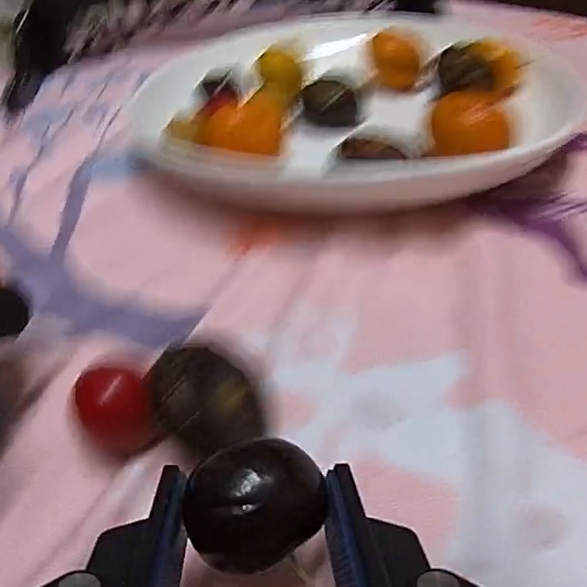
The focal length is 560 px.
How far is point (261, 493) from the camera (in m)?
0.108
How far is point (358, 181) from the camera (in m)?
0.197
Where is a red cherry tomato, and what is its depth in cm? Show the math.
Location: (111, 398)
Edge pixels: (105, 365), (121, 455)
Span in the image = sqrt((121 - 105)**2 + (455 - 365)**2) = 91 px
Physical span ~ 2.7 cm
Depth = focal length * physical span / span in the image = 560 * 2.7 / 91 = 16.6 cm
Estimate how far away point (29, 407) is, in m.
0.189
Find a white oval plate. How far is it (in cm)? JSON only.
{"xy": [549, 106], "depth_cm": 25.8}
